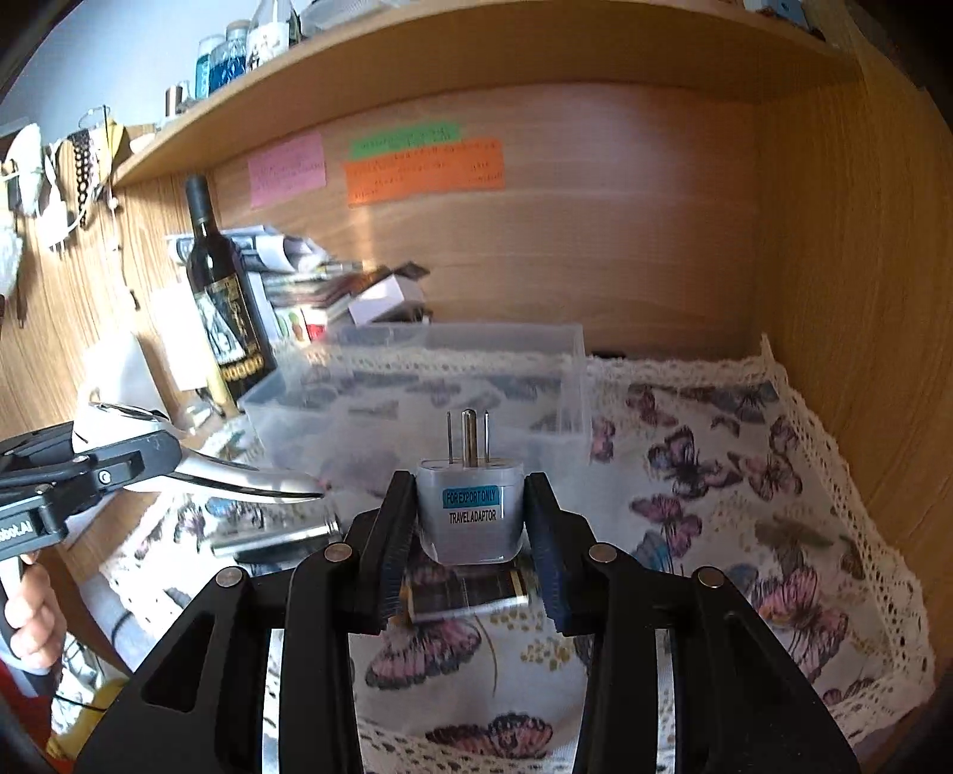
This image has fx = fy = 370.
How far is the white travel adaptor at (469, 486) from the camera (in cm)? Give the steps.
Actual span ≈ 3.0 cm
Endpoints: (417, 488), (523, 485)
Span in pixels = √((523 - 417)² + (488 - 485)²) = 106 px
Distance = focal length × actual span / span in pixels = 370 × 3.0 / 106 = 10.5 cm
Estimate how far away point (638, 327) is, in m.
0.41
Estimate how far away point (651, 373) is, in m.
0.36
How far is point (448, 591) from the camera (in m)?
0.18
